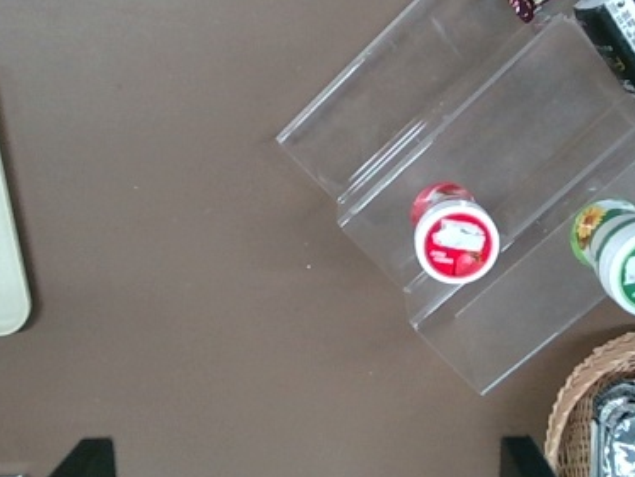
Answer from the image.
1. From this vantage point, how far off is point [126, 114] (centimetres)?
Approximately 58.5 cm.
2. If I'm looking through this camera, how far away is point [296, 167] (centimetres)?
Close to 58.6 cm.
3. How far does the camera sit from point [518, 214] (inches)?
Somewhere near 22.4 in.
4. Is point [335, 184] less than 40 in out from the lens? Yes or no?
Yes
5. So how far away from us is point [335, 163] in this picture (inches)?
Its depth is about 22.8 in.
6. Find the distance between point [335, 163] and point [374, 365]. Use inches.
7.6 in
